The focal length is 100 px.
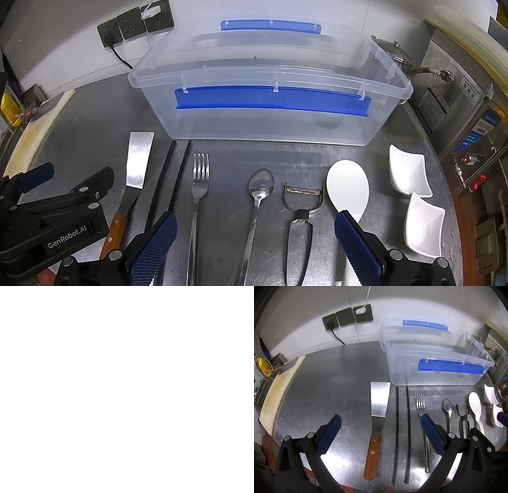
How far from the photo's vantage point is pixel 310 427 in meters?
0.244

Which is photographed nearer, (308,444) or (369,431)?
(308,444)

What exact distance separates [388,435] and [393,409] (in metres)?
0.070

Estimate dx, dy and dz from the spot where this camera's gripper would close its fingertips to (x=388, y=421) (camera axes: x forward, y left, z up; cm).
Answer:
(11.1, -2.3, -4.8)

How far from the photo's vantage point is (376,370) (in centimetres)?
34.7

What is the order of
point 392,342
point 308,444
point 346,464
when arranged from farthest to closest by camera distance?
point 392,342, point 346,464, point 308,444

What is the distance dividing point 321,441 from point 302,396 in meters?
0.383

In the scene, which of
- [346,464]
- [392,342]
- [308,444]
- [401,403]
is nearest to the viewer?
[308,444]

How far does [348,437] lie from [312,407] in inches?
7.17

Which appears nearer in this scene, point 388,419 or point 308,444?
point 308,444

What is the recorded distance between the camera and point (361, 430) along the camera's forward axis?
237mm

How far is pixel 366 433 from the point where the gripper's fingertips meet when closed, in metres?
0.131

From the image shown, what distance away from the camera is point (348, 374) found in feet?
1.168

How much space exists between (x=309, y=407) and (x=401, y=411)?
315 mm

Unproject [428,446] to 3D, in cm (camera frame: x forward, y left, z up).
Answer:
(18.5, -11.7, -13.9)

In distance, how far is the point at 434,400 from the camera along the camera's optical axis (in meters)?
0.256

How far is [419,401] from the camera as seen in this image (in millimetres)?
261

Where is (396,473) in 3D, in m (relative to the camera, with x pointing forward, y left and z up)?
(0.159, -0.037, -0.189)

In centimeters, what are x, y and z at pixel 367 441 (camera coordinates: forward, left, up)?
(21.7, 3.0, -12.9)

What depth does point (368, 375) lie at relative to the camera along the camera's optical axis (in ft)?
1.108

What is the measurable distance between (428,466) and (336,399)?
0.328 metres

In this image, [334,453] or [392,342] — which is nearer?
[334,453]

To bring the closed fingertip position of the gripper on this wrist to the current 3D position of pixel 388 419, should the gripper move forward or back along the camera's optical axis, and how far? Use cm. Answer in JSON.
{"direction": "forward", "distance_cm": 11.5}

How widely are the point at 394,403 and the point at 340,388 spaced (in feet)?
0.626

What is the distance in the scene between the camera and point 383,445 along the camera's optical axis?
0.678 ft

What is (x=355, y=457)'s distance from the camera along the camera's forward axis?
19.3 centimetres

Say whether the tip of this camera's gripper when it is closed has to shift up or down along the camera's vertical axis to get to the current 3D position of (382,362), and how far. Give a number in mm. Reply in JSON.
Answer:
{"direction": "up", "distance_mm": 135}
